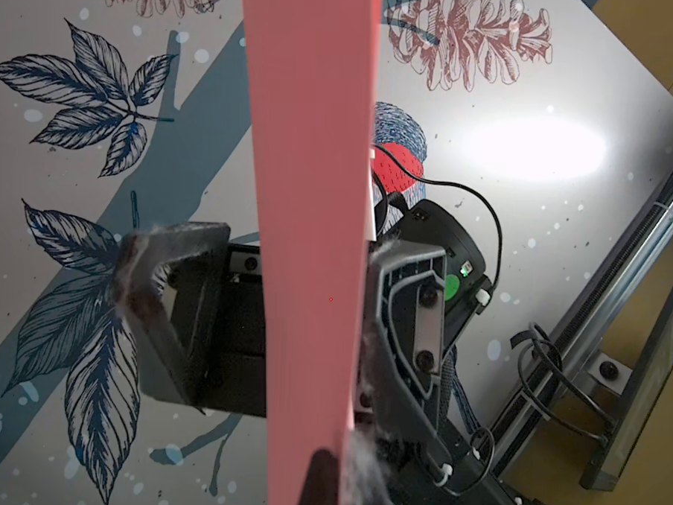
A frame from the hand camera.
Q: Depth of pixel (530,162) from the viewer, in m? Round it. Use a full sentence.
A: The camera is separated from pixel (530,162) by 0.69 metres.
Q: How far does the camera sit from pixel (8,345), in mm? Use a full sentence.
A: The range from the camera to pixel (8,345) is 640 millimetres.
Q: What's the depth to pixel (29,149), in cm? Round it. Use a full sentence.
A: Pixel (29,149) has a depth from the camera of 60 centimetres.
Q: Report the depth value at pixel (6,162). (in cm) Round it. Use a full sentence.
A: The camera is separated from pixel (6,162) by 60 centimetres.
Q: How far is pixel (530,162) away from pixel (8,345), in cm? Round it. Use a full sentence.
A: The real-world distance between pixel (530,162) and pixel (8,345) is approximately 72 centimetres.
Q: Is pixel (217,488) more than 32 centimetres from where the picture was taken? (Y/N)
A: Y.
